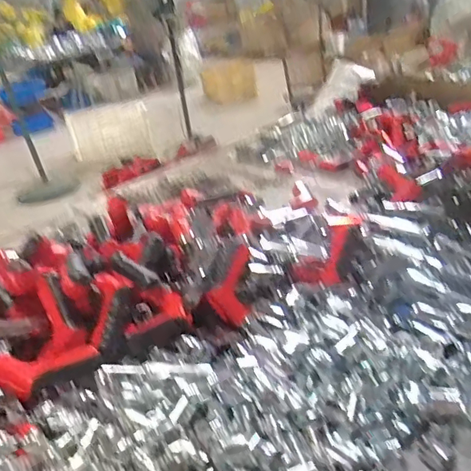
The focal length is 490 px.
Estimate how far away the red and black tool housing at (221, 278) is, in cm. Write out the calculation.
Opposite edges: (237, 238), (237, 328)
Physical size ~ 14.7 cm
Apparent size = 328 - 238 = 90 px
Distance from the camera = focal length * physical size / apparent size = 490 * 14.7 / 90 = 80.0 cm
